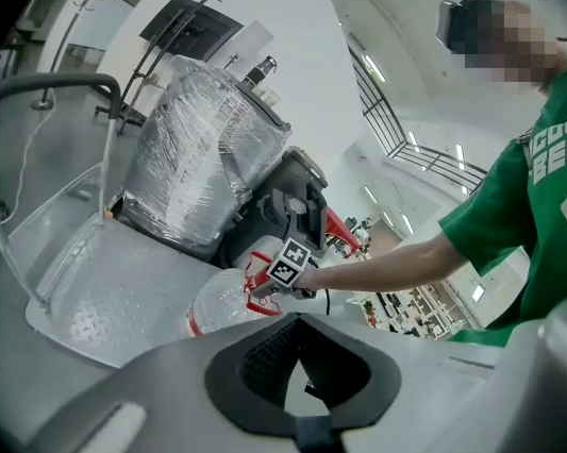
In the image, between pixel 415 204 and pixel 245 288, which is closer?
pixel 245 288

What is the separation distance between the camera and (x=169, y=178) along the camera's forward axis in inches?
26.85

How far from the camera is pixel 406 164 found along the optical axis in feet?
10.311

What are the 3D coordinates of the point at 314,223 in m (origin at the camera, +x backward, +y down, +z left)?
(-1.033, -0.018, -0.199)

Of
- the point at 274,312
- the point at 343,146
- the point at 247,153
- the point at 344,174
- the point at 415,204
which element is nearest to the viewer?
the point at 274,312

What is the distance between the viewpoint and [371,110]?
3.180 m

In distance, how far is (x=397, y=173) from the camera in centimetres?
335.6

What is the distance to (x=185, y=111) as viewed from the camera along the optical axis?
21.56 inches

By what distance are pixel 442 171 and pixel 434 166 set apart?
0.244 metres

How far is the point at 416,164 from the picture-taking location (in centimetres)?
325.3

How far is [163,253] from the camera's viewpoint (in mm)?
762

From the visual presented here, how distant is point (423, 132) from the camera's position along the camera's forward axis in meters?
4.786

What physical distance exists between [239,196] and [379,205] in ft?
21.937

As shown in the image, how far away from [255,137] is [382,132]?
4.425 meters

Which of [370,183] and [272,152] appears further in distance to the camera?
[370,183]

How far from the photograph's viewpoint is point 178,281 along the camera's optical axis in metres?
0.725

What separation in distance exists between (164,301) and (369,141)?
15.489ft

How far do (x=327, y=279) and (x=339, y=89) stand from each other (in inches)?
96.70

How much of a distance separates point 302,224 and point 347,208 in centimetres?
545.3

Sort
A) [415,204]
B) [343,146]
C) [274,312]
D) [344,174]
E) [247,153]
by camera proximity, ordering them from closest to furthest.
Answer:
[274,312]
[247,153]
[343,146]
[415,204]
[344,174]

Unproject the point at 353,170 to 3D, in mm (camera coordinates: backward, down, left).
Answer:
(-5102, -1950, -2372)

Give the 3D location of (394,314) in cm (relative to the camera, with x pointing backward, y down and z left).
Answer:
(-222.2, 153.9, -192.8)
